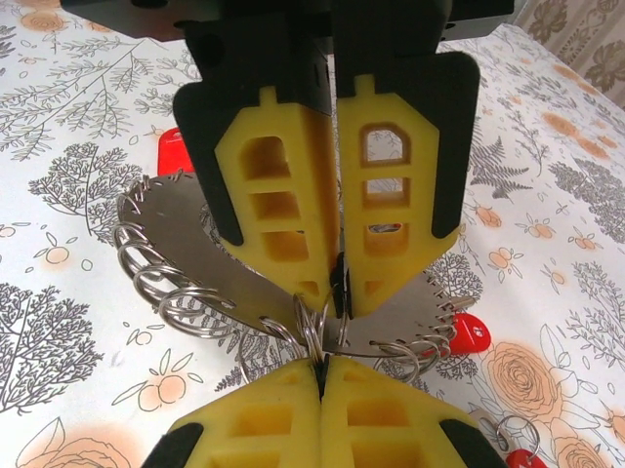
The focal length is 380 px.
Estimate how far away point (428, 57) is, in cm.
6.5
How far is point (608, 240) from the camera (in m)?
0.287
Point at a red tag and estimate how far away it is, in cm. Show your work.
Pixel: (472, 338)
Opposite edges: (470, 314), (470, 353)
Apparent span = 353 - 314 = 39 px
Physical span: about 2.1 cm
Distance from the camera = focal length * physical span / apparent span = 380 * 2.1 / 39 = 20.5 cm
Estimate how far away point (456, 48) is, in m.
0.473
